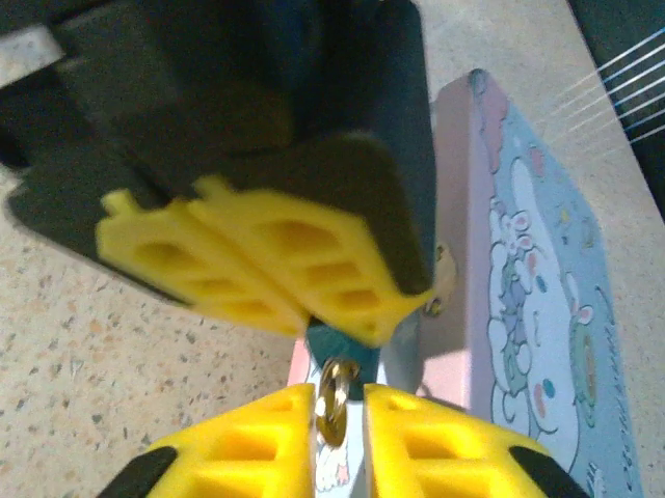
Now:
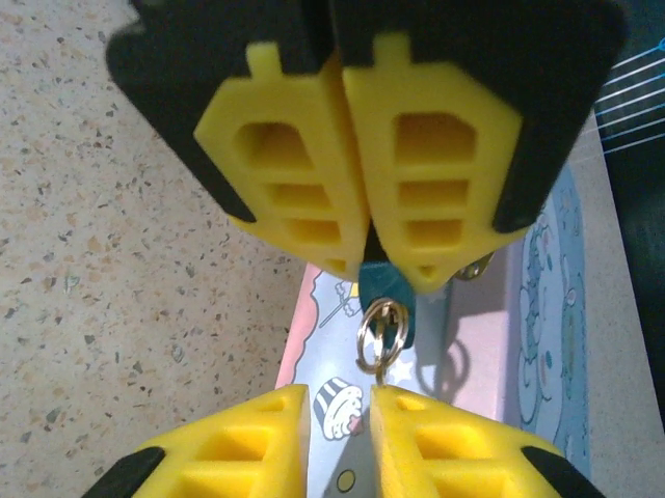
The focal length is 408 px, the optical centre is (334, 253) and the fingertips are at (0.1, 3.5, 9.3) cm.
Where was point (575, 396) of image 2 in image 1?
[602, 423]
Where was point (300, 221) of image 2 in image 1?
[230, 302]
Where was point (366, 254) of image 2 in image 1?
[310, 320]
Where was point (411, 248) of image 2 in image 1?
[344, 313]
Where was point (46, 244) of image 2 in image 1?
[50, 333]
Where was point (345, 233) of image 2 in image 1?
[276, 308]
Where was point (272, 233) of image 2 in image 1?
[216, 312]
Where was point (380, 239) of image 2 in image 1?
[309, 309]
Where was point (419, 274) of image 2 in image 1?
[363, 330]
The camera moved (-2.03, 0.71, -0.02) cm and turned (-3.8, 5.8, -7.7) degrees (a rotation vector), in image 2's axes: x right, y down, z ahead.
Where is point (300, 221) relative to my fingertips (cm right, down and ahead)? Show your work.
In image 1: (230, 302)
Lens distortion: small
Without the rotation = (230, 302) rotated by (3.8, -5.8, 7.7) degrees = (181, 258)
Shift in x = 181 - 300 = -119 px
Pixels from centre = 181 - 334 = -153 px
Depth = (focal length * move right - pixels from centre * move ahead) / shift = (408 * (-2.03) - (-153) * (-0.02)) / (-119) = (-828.24 - 3.06) / (-119) = -831.3 / (-119) = 7.0 cm
Right of the camera = (x - centre x) * depth / focal length = (300 - 334) * 7.0 / 408 = -0.6 cm
Down from the camera = (y - centre y) * depth / focal length = (221 - 253) * 7.0 / 408 = -0.5 cm
Offset = (right, down, depth) - fingertips = (-0.6, -0.5, 7.0) - (0.1, 3.5, 9.3) = (-0.7, -4.0, -2.3) cm
If I closed now, would that point be between the fingertips? no
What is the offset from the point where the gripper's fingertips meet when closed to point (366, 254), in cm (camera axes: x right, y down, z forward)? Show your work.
In image 1: (310, 320)
Lens distortion: small
Without the rotation = (310, 320) rotated by (3.8, -5.8, 7.7) degrees = (262, 287)
Shift in x = 262 - 366 = -104 px
Pixels from centre = 262 - 334 = -72 px
Depth = (focal length * move right - pixels from centre * move ahead) / shift = (408 * (-2.03) - (-72) * (-0.02)) / (-104) = (-828.24 - 1.44) / (-104) = -829.68 / (-104) = 8.0 cm
Right of the camera = (x - centre x) * depth / focal length = (366 - 334) * 8.0 / 408 = 0.6 cm
Down from the camera = (y - centre y) * depth / focal length = (254 - 253) * 8.0 / 408 = 0.0 cm
Offset = (right, down, depth) - fingertips = (0.6, 0.0, 8.0) - (0.1, 3.5, 9.3) = (0.5, -3.5, -1.3) cm
If I closed now, would that point be between the fingertips? no
